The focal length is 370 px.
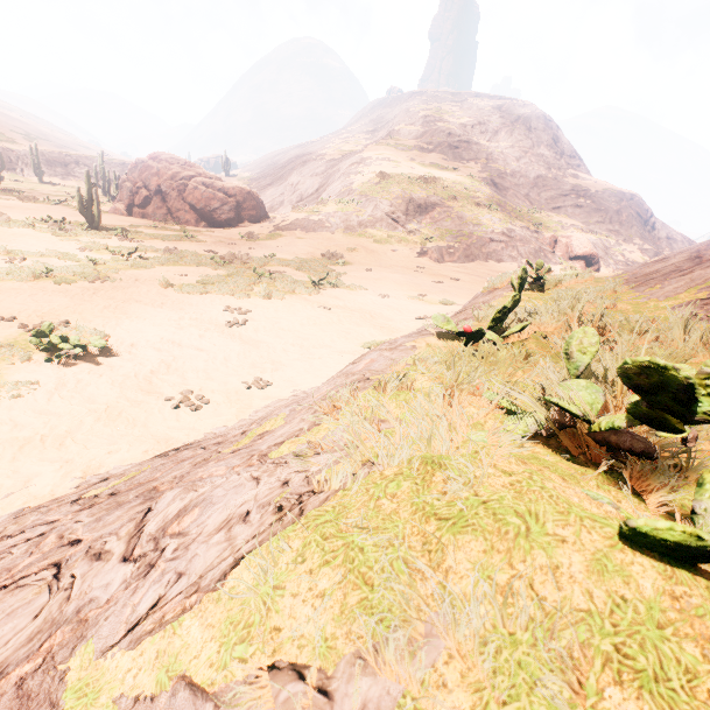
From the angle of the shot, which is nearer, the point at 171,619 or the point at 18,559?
the point at 171,619

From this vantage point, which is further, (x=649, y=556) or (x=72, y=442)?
(x=72, y=442)

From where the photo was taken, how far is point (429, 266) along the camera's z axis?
24.6 meters

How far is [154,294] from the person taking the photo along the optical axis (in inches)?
442

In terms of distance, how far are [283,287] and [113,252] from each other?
760 cm

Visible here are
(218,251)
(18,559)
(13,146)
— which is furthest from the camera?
(13,146)

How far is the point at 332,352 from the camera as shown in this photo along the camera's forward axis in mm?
8480

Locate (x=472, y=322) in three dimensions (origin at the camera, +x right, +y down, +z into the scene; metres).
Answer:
(1.02, -0.29, 3.26)

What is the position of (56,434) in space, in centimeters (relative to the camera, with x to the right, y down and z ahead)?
(-393, 104, 488)

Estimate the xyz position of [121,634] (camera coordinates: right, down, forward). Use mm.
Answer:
(-650, 778, 1039)

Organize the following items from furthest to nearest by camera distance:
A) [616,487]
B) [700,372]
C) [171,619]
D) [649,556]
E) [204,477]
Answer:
[204,477] > [616,487] > [171,619] > [700,372] > [649,556]

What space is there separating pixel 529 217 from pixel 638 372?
44653 millimetres

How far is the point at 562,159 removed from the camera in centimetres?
5809

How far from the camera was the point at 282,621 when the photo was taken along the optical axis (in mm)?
852

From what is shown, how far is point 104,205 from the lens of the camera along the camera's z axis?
32.5m

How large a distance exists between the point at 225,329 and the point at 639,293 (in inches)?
329

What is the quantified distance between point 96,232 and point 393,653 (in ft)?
77.5

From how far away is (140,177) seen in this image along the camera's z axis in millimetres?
28027

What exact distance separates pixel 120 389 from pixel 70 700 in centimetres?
608

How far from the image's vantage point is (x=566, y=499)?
0.88 metres

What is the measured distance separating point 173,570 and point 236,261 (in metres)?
17.4

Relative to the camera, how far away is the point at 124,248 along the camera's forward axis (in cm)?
1622

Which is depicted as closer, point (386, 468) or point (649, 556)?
point (649, 556)
